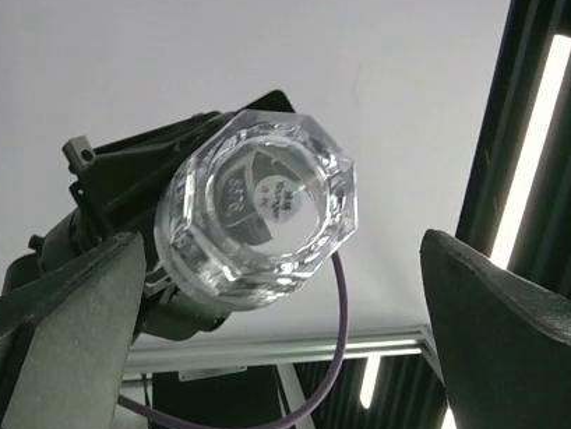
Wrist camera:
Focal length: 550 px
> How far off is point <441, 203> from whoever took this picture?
81 cm
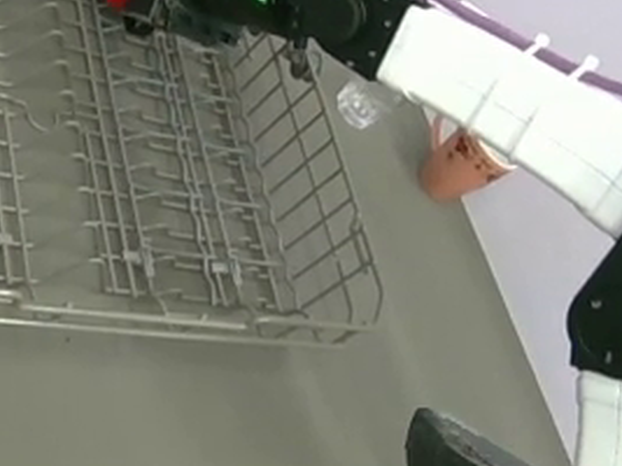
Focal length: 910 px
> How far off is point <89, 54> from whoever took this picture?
77 cm
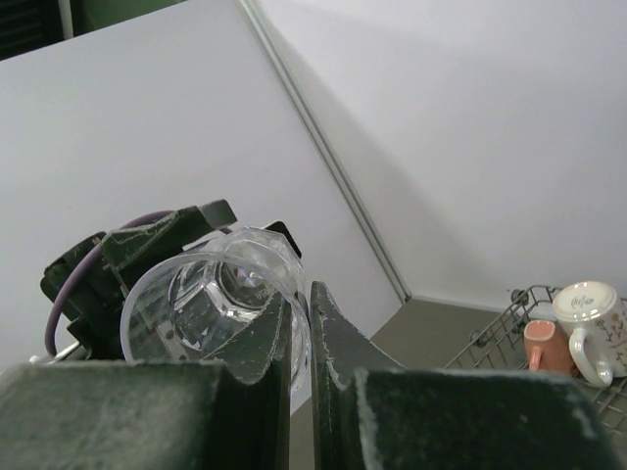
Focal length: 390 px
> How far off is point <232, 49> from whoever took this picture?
91 cm
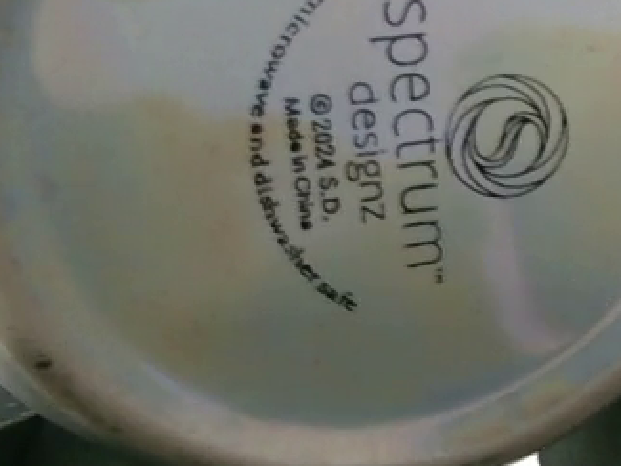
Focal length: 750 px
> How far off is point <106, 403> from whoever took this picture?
7 cm
